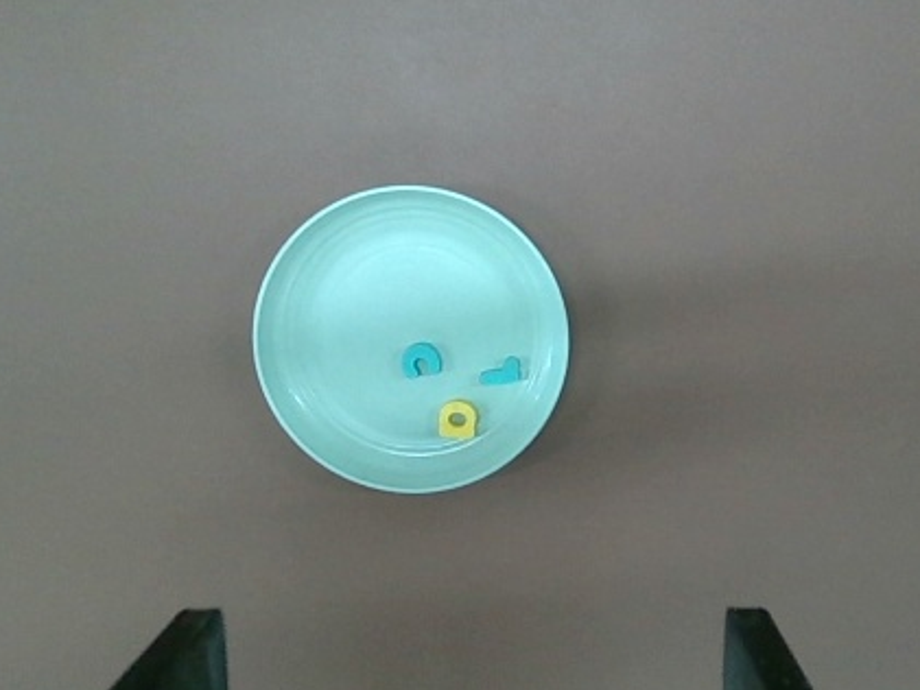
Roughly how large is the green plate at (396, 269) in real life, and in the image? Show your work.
Real span ≈ 19.6 cm
Edges: (254, 339), (567, 339)
Span in pixels = 567 − 254 = 313 px
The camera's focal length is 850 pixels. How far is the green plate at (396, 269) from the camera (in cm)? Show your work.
Depth = focal length × real span ÷ span in pixels = 850 × 19.6 ÷ 313 = 53.2 cm
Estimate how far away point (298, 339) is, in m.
0.548
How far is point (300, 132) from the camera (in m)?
0.532
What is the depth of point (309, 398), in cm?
55.1
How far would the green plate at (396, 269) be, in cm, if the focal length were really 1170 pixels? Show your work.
Depth = focal length × real span ÷ span in pixels = 1170 × 19.6 ÷ 313 = 73.3 cm
